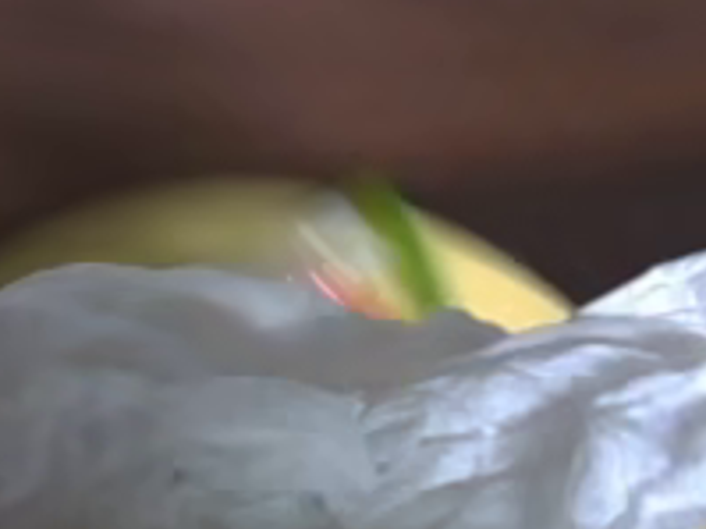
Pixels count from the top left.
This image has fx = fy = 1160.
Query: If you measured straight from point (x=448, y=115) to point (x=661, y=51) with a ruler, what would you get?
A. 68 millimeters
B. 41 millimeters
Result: A.
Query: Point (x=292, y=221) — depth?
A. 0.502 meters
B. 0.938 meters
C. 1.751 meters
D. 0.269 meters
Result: D.
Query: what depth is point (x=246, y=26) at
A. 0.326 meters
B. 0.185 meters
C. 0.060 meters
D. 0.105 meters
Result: A.
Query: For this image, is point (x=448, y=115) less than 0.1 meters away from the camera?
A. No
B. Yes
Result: A.
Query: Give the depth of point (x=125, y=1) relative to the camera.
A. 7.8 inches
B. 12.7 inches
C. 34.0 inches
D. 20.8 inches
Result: B.
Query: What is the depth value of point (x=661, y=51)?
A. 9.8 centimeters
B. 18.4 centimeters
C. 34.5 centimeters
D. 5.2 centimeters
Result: C.
